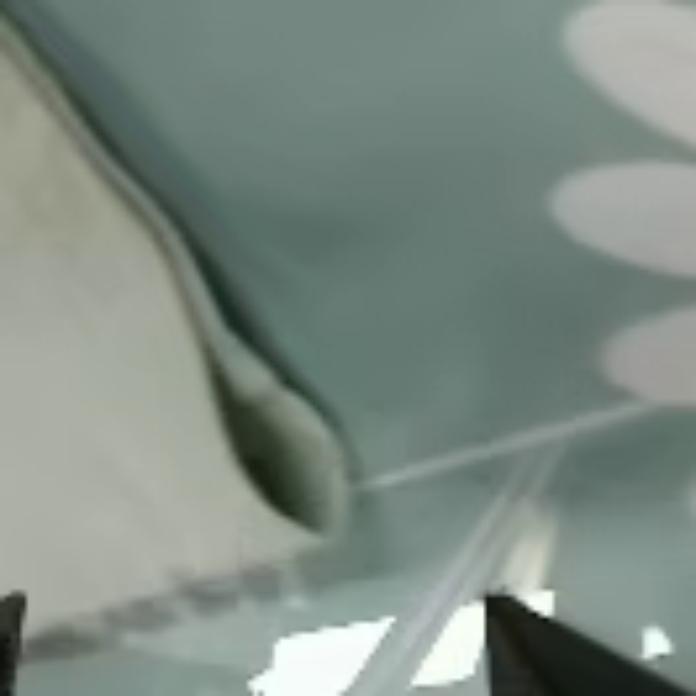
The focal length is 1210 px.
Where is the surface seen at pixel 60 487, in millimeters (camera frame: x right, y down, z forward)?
(-57, 28, 237)

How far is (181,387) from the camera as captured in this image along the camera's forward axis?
0.21 m

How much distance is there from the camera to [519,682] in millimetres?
178

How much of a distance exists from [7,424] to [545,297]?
114 mm

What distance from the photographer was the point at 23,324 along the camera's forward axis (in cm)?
21.7

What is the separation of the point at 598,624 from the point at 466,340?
5.5 cm

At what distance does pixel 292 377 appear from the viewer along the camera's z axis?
0.657 feet

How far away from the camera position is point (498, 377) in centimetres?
18.5

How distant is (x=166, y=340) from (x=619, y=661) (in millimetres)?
88

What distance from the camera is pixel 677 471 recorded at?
180mm

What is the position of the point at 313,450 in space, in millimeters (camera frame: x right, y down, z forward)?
(-6, 17, 202)

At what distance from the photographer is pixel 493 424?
0.19m

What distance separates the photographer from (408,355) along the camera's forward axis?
190mm

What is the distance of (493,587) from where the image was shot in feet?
0.68

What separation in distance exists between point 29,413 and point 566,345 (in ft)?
0.35

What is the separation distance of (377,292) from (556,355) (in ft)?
0.09

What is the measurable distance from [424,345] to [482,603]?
0.05 metres

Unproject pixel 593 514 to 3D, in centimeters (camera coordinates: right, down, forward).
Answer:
(3.8, 2.6, 19.0)
